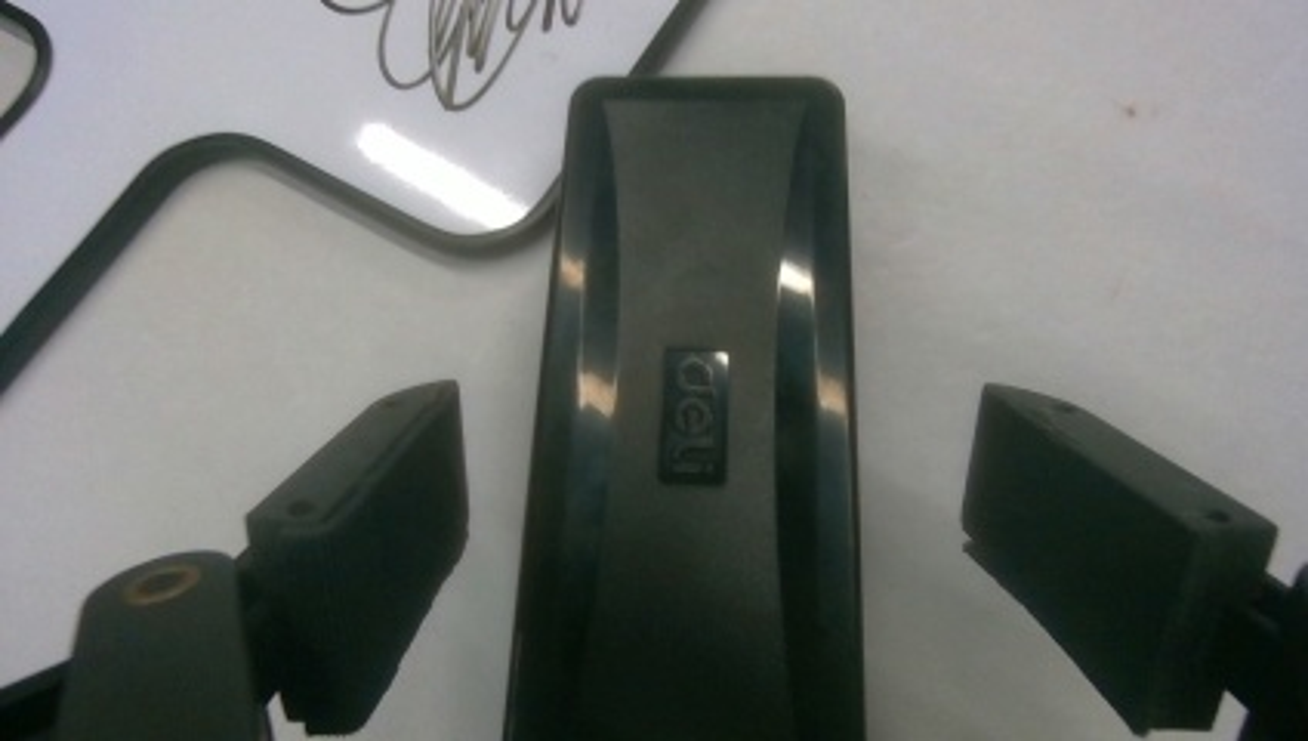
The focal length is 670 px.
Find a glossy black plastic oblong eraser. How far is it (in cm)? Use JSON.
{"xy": [689, 634], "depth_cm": 9.7}
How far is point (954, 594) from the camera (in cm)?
12.4
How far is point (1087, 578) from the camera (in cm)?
7.4
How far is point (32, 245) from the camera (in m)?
0.144
